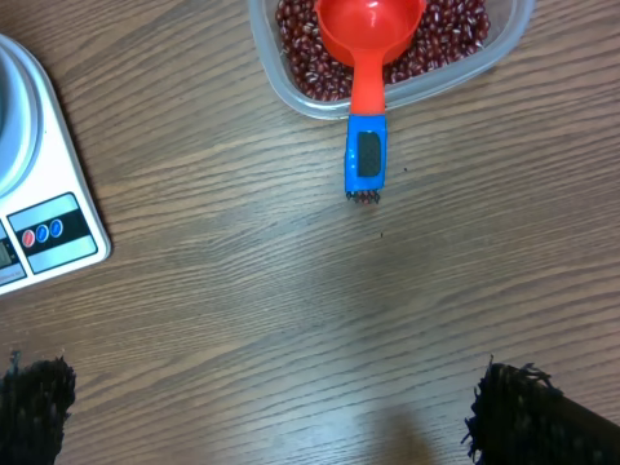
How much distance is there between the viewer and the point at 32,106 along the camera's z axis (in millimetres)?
311

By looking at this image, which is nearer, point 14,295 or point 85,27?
point 85,27

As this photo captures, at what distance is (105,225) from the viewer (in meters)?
0.352

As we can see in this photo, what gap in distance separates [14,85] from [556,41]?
40.5 centimetres

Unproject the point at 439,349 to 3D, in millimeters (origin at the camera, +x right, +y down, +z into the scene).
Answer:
(102, 93, 341)

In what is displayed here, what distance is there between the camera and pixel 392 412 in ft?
1.147

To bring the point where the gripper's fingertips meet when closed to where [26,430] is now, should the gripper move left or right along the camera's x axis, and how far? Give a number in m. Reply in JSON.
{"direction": "left", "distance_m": 0.047}

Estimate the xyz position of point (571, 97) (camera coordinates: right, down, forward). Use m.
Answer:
(0.189, -0.098, 0.316)

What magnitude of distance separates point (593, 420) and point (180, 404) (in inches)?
14.02

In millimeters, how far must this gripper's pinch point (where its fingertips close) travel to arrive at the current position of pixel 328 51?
238

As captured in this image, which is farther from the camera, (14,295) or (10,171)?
(14,295)

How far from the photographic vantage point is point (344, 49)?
0.843ft

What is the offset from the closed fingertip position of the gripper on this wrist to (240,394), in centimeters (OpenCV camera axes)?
(-5.2, 10.6, 26.4)

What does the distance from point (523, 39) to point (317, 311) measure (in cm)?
25.6

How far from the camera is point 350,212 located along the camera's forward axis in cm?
33.6

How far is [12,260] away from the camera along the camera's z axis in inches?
13.50

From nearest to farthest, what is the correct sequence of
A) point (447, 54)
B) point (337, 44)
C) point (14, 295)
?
point (337, 44), point (447, 54), point (14, 295)

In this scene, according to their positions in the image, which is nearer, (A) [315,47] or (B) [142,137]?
(A) [315,47]

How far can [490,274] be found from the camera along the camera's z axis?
333mm

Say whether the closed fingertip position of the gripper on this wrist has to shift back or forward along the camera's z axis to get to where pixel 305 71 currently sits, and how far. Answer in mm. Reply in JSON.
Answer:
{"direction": "forward", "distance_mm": 198}

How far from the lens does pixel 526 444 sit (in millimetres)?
84

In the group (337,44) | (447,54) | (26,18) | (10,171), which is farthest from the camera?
(26,18)

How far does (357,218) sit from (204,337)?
164 mm

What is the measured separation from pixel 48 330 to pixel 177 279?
13.7 cm

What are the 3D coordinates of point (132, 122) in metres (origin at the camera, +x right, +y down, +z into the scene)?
(-0.149, -0.093, 0.341)

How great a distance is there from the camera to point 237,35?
327 mm

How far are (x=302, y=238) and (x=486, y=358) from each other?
0.172 metres
